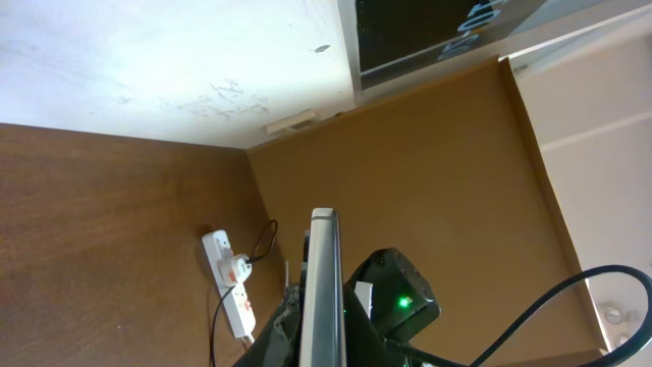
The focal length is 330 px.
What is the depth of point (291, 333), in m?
0.065
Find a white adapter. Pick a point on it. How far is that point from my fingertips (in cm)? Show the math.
Where the fingertips would meet: at (323, 301), depth ≈ 9.5 cm
White adapter: at (229, 266), depth ≈ 60.4 cm
Ahead = object depth - fingertip depth = 60.4 - 9.5 = 50.9 cm
Right of the fingertips ≈ -17.7 cm
Down from the fingertips ≈ 11.7 cm
Total distance = √(ahead² + right² + down²) = √(50.9² + (-17.7)² + 11.7²) = 55.1 cm
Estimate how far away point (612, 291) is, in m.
2.158
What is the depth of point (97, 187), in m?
0.425
